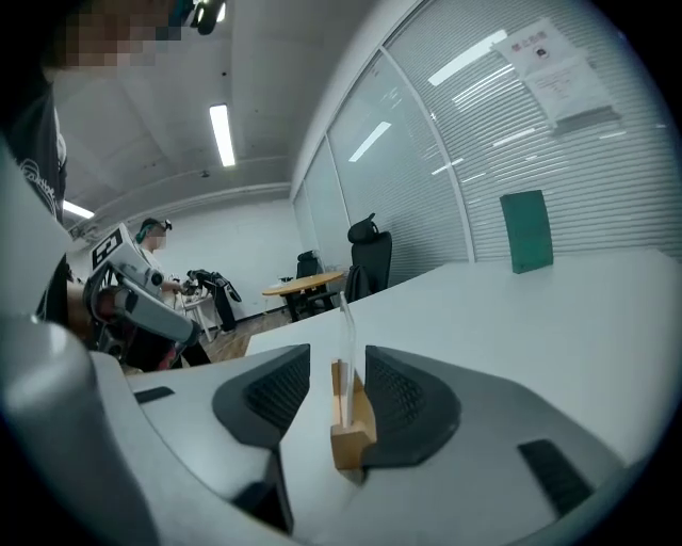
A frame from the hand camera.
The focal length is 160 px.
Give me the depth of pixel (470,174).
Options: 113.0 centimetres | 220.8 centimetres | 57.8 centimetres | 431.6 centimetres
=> 57.8 centimetres
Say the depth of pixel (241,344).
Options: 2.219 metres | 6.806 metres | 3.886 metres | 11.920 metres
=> 2.219 metres
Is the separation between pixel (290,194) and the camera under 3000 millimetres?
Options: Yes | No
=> No
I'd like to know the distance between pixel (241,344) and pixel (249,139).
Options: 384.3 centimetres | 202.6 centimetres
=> 384.3 centimetres
